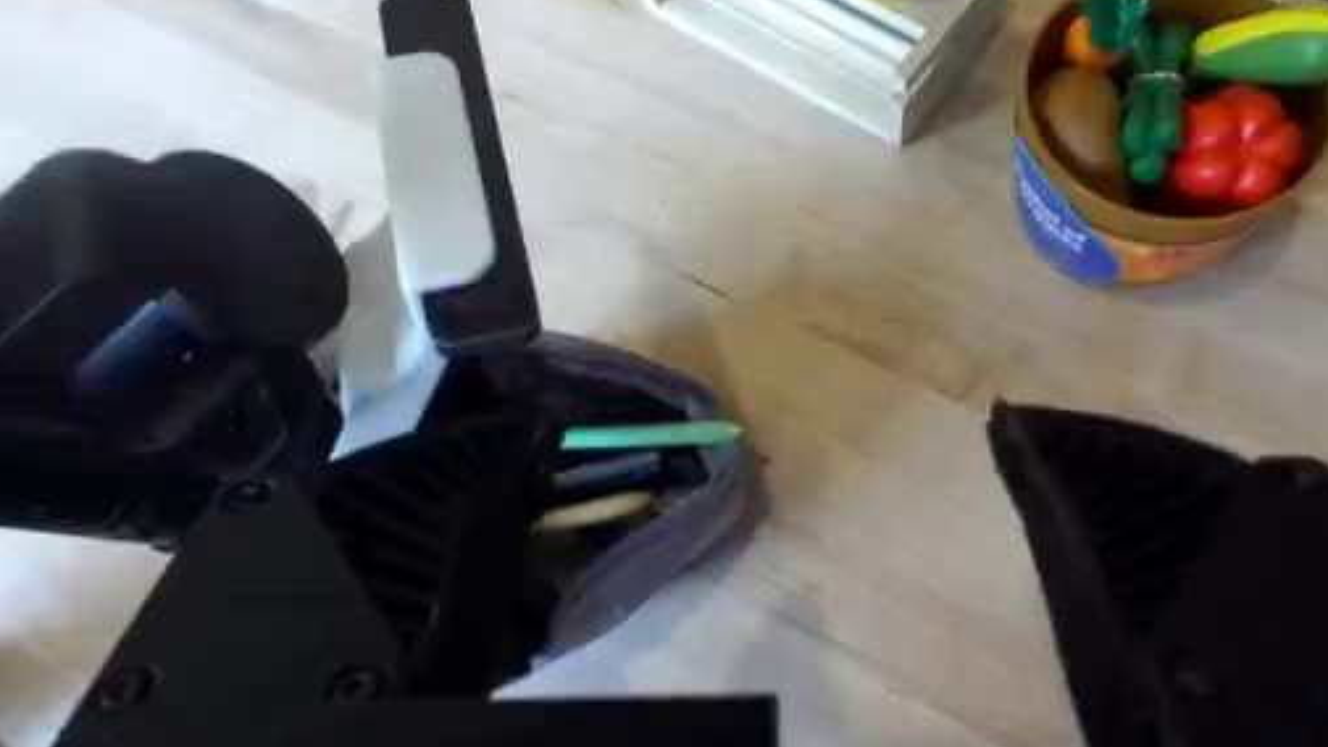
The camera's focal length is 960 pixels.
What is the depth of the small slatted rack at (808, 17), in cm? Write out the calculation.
True size ≈ 20.0 cm
Opposite edges: (646, 3), (979, 53)
Size in the image = √((979 − 646)² + (53 − 3)²) = 337 px
Depth = focal length × true size ÷ size in the image = 960 × 20.0 ÷ 337 = 57.0 cm
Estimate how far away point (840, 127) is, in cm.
55.0
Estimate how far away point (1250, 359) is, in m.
0.48
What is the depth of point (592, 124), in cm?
56.4
